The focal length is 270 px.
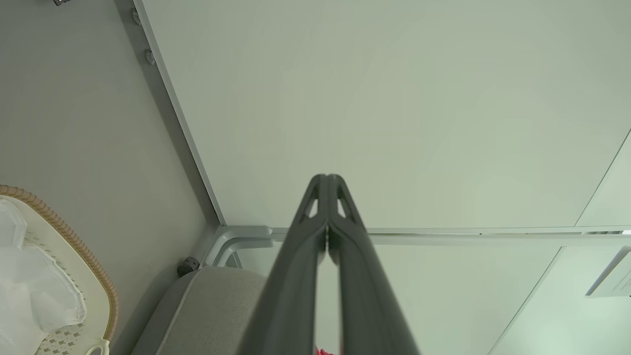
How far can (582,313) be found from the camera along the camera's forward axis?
97.2 centimetres

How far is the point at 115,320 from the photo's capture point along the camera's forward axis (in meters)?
0.418

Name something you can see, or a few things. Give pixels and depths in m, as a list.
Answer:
- basket (62,230): 0.337 m

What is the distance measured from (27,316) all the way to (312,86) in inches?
24.79

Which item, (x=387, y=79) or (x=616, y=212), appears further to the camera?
(x=616, y=212)

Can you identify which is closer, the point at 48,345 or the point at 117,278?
the point at 48,345

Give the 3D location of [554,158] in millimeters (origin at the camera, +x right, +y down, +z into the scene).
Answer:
(588, -46, 640)

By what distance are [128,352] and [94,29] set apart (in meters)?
0.703

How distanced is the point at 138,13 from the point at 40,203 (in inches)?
18.45

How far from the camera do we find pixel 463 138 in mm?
644

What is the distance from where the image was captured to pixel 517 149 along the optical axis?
640 millimetres

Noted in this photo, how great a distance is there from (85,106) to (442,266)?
3.485 ft

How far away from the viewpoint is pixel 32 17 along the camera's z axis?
40.6 centimetres

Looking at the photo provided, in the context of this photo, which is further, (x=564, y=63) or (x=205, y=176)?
(x=205, y=176)

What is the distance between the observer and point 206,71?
621mm

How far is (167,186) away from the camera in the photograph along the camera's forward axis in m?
0.749

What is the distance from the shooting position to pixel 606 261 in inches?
31.27

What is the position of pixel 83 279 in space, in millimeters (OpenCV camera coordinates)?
(-338, 149, 388)
